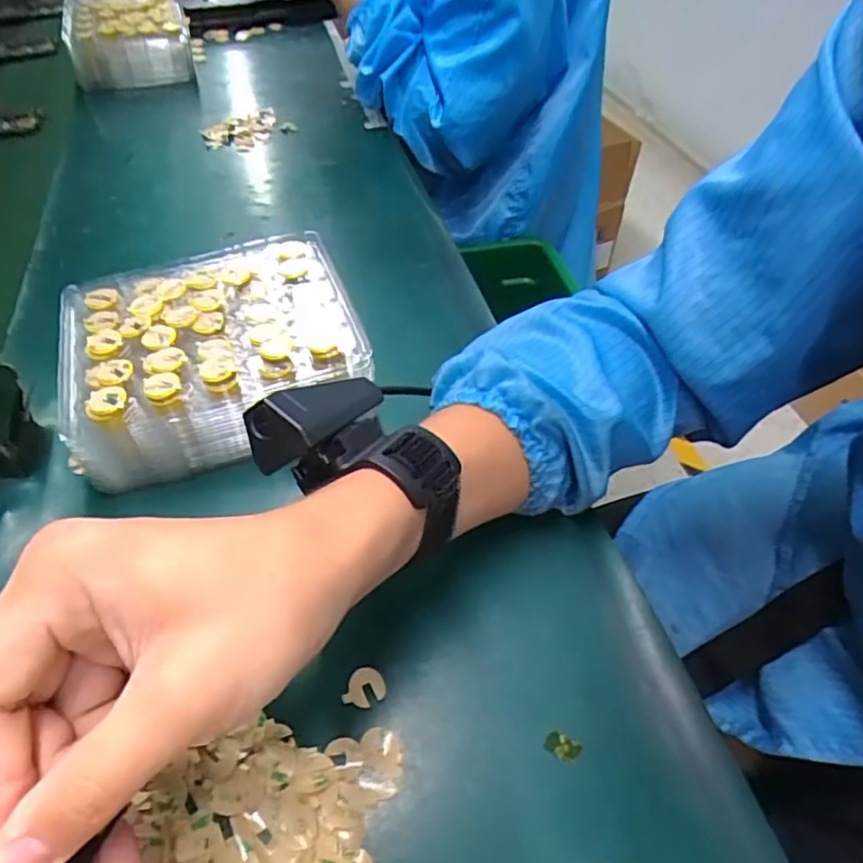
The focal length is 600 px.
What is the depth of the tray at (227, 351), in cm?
38.8
